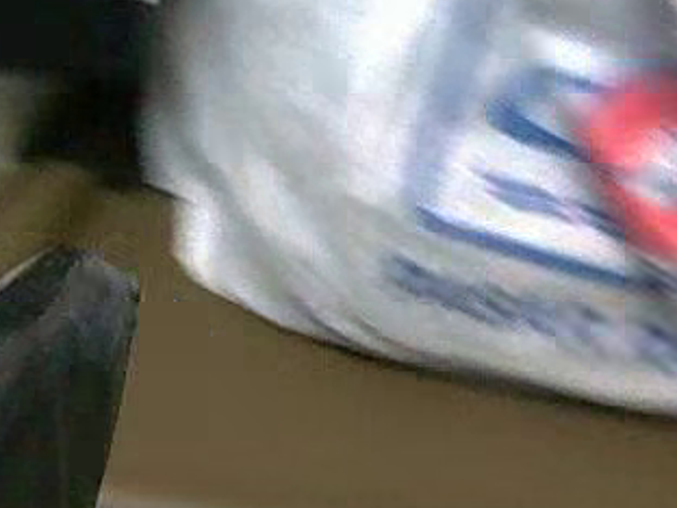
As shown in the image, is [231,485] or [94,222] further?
[94,222]

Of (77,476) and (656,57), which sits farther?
(656,57)

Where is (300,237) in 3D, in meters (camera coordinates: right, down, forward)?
(-0.012, -0.005, 0.283)

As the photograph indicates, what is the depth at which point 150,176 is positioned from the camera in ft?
1.22

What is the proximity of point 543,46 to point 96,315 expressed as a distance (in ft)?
0.67

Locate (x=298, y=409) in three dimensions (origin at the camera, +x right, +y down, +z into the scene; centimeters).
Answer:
(-1.3, 4.9, 27.9)

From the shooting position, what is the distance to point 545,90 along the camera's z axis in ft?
0.86

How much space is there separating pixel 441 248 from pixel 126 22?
0.12 m

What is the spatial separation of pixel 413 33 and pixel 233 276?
111 millimetres

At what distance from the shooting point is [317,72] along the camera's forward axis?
0.27 m

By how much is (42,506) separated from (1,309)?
18 mm

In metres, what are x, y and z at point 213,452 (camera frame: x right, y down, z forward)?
(-0.036, 0.058, 0.256)

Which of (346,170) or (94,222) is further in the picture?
(94,222)

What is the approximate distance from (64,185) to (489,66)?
0.592 feet

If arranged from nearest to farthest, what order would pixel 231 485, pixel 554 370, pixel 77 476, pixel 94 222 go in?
pixel 77 476 → pixel 231 485 → pixel 554 370 → pixel 94 222

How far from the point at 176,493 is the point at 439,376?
0.345ft

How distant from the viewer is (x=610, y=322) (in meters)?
0.28

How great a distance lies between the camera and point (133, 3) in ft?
0.92

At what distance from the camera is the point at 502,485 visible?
10.20 inches

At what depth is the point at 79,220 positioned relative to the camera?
1.112ft

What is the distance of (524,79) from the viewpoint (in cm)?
26.4

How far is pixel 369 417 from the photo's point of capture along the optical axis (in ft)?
0.92

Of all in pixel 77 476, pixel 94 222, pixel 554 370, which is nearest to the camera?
pixel 77 476
